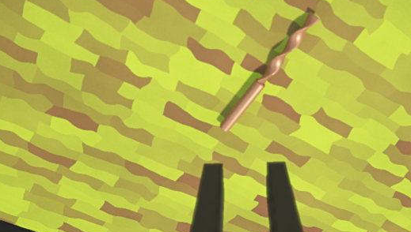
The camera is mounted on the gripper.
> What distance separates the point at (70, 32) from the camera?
21.7 cm
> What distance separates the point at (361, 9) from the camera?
19.7 cm
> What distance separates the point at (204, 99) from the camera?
23.1 cm
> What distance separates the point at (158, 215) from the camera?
28.1 cm
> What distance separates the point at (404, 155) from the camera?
24.0 cm
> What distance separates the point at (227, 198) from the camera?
26.9 cm
